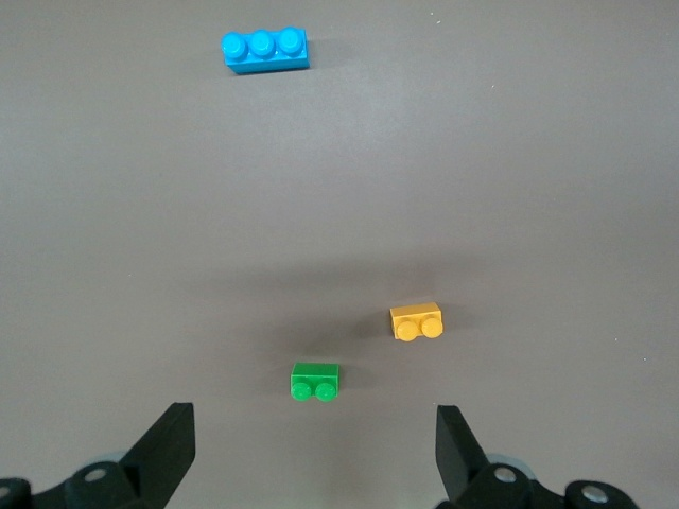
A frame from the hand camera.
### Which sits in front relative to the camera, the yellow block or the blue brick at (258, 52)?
blue brick

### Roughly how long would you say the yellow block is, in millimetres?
61

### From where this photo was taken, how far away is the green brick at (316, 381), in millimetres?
544

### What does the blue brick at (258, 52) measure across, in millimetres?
48

